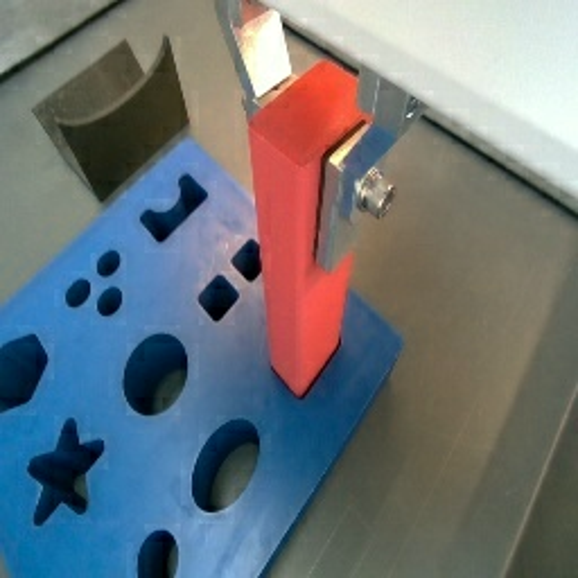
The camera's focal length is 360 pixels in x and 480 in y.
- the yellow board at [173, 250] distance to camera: No yellow board in this image
- blue block in view: Yes
- the point at [576, 254]/the point at [346, 143] closer to camera: The point at [346, 143]
